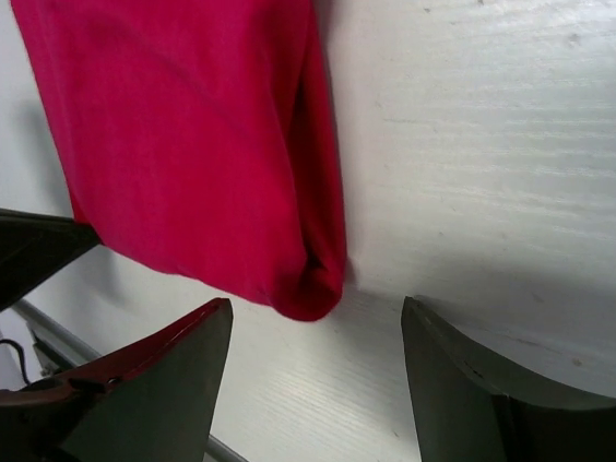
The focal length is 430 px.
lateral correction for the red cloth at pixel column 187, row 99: left
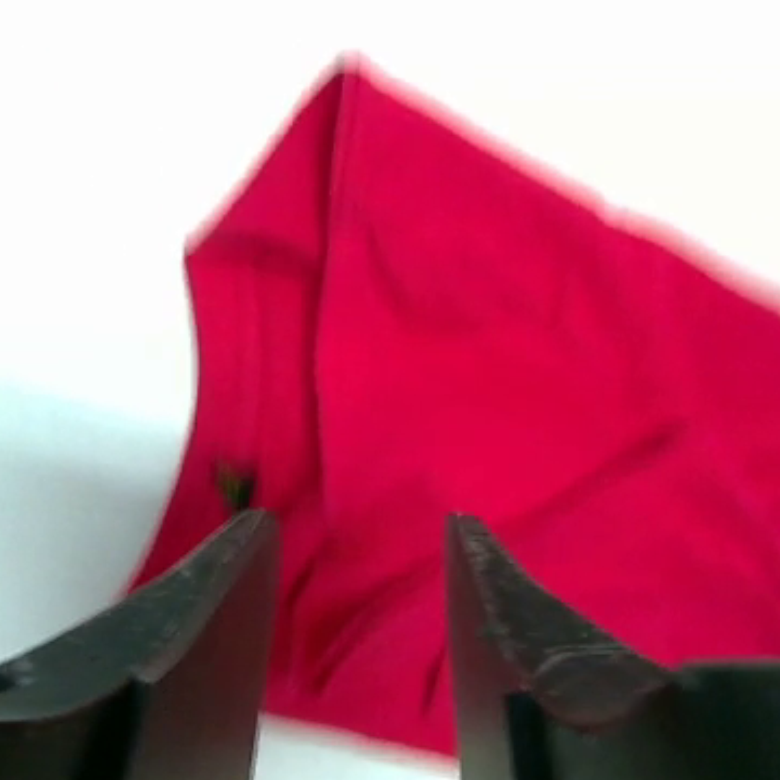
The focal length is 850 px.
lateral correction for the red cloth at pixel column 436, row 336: right
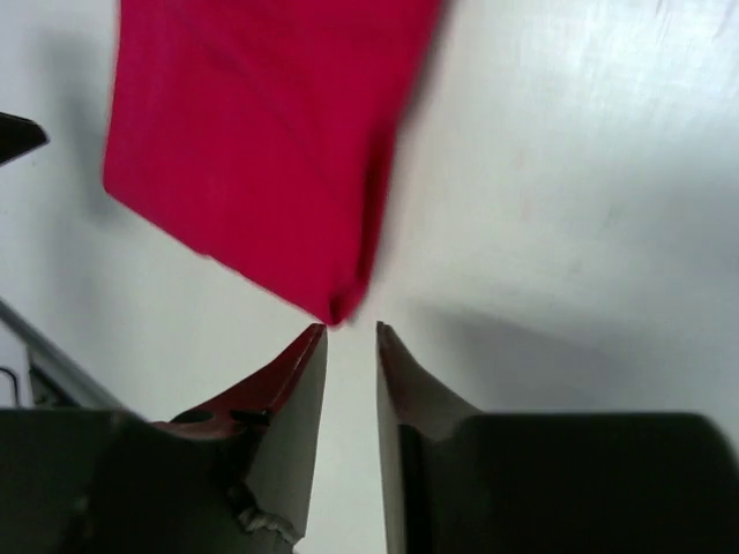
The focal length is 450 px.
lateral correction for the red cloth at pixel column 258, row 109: left
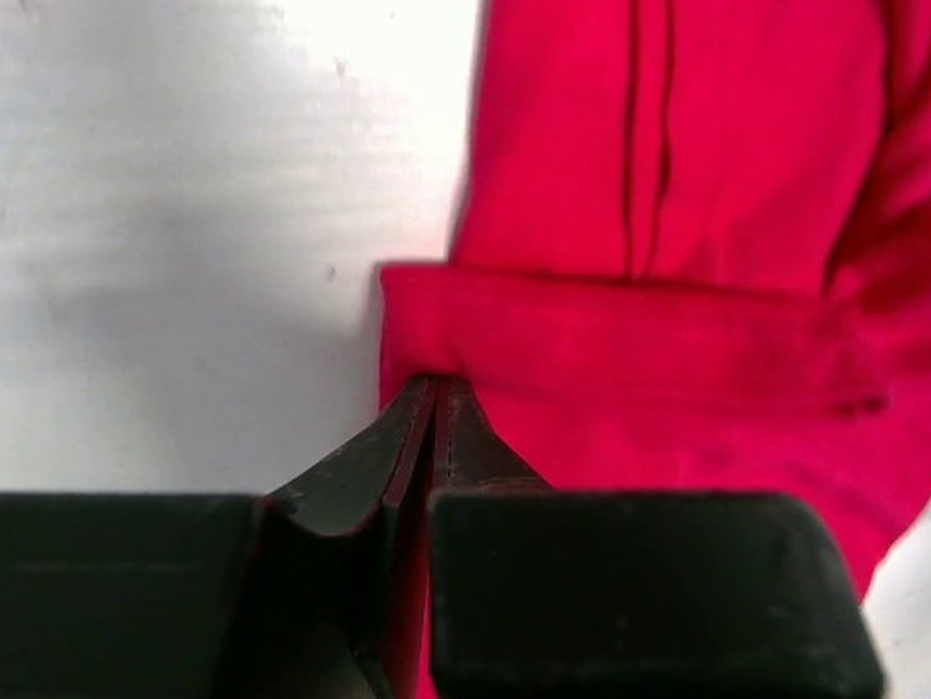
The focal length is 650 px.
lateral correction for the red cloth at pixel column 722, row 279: right
